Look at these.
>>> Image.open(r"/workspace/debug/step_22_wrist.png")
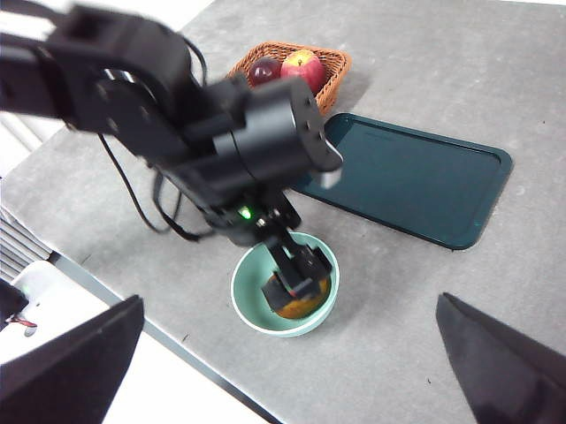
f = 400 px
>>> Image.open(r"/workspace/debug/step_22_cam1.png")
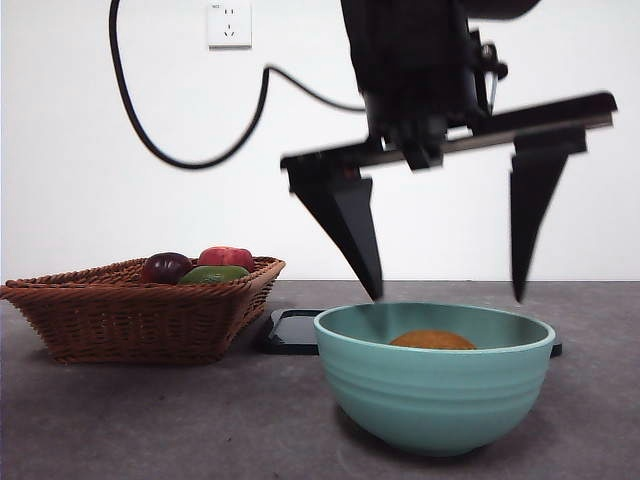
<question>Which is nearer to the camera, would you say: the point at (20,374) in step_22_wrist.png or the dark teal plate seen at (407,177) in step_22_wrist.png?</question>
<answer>point at (20,374) in step_22_wrist.png</answer>
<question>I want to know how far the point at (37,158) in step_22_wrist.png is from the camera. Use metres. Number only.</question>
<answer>0.769</answer>
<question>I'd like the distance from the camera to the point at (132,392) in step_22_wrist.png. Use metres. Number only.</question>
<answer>0.454</answer>
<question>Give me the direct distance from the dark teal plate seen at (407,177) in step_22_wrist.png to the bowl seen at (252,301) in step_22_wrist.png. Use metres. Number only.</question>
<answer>0.263</answer>
